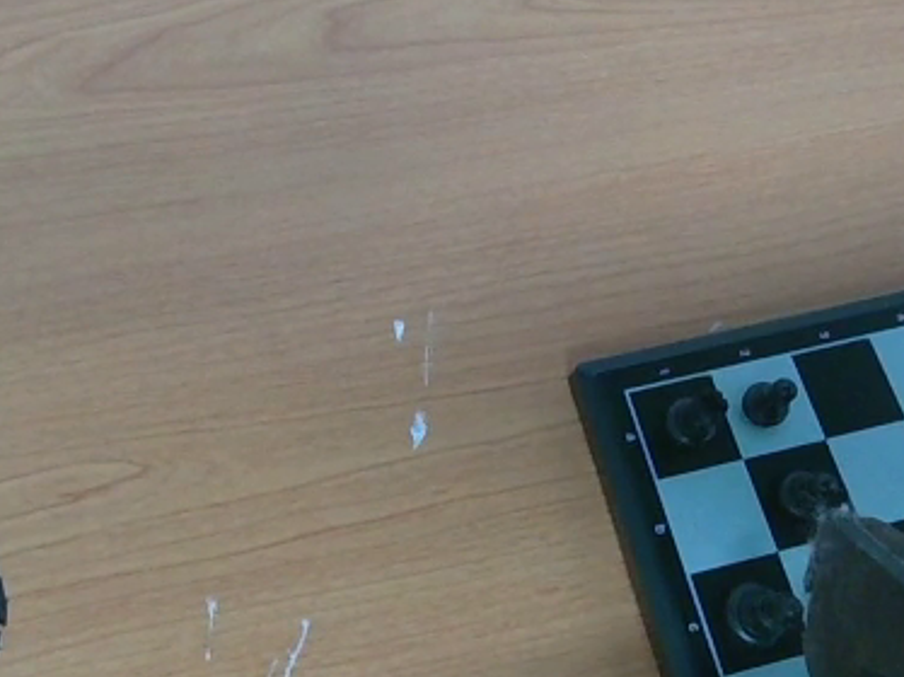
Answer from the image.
how far forward along the tool axis is the board at pixel (888, 450) relative to the finger tips
(in m)
0.196

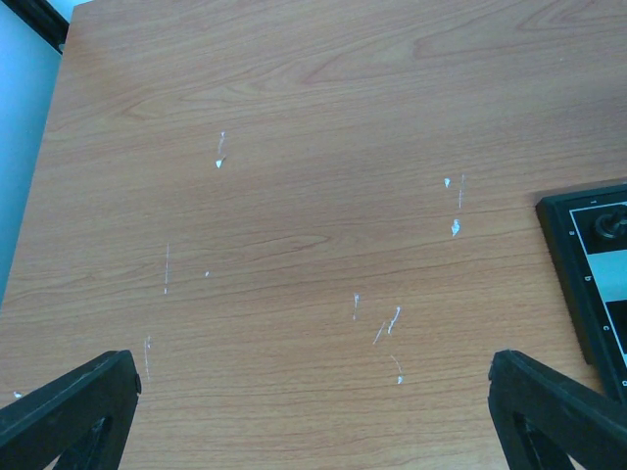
how far forward along the tool axis is the board at pixel (588, 255) relative to the finger tips
(in m)
0.151

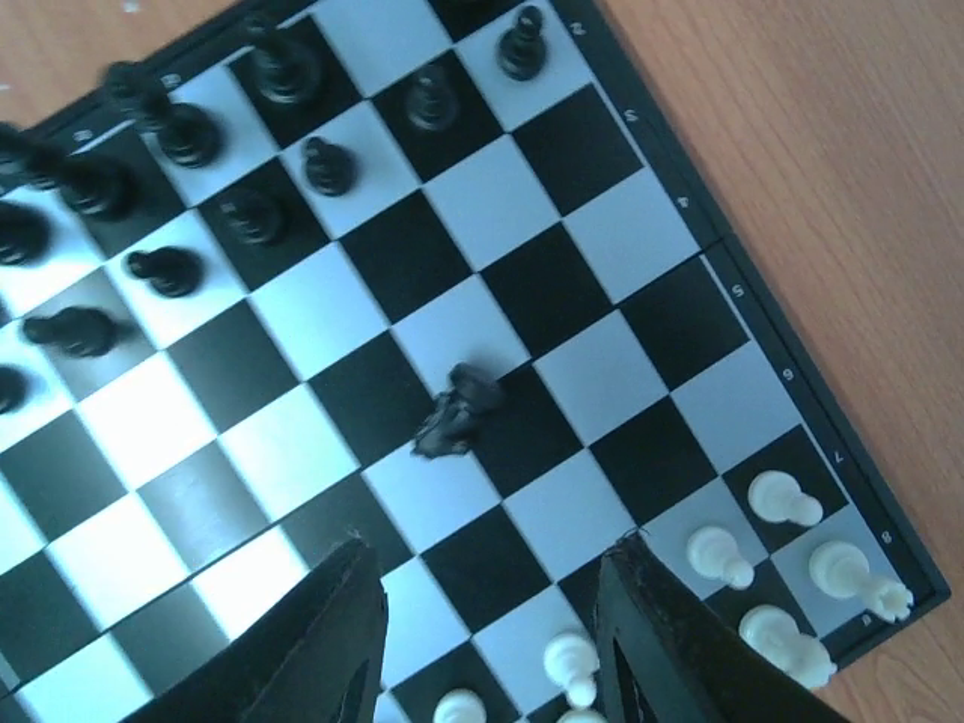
how far forward along the tool axis is the board at pixel (603, 226) relative to the finger tips
(in m)
0.114

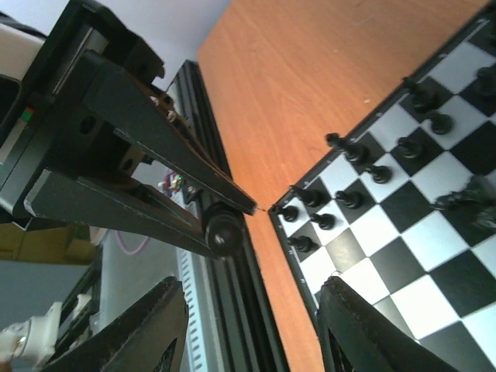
how far forward along the tool axis is the black men at pixel (350, 198) relative to the finger tips
(in m)
0.162

